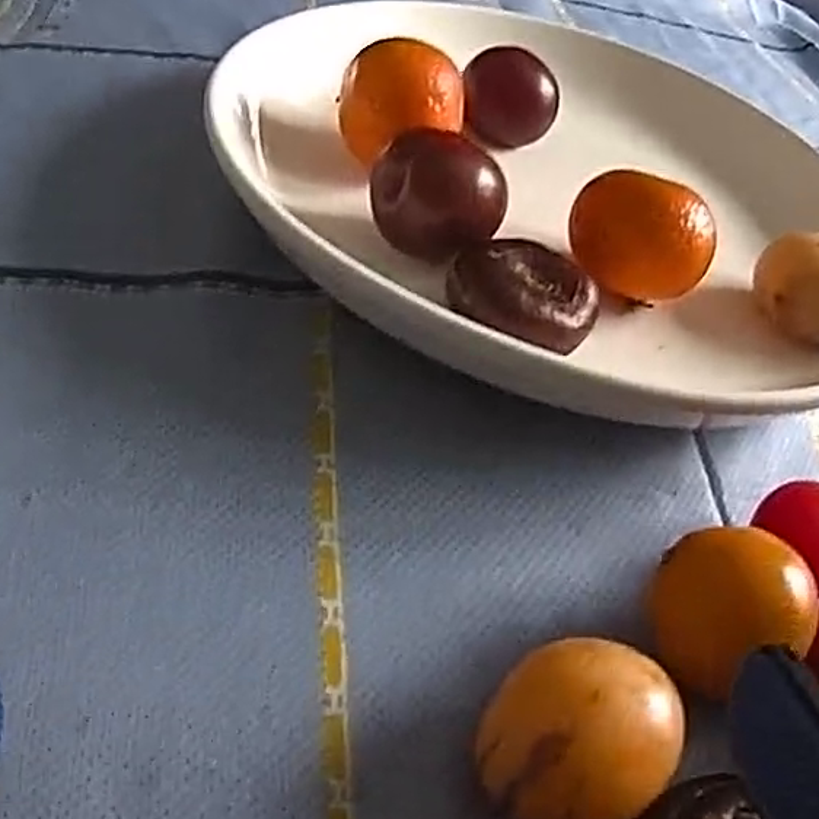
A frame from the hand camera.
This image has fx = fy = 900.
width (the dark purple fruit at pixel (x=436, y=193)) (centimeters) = 3.9
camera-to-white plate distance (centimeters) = 26.1
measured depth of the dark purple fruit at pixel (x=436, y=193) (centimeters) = 24.6
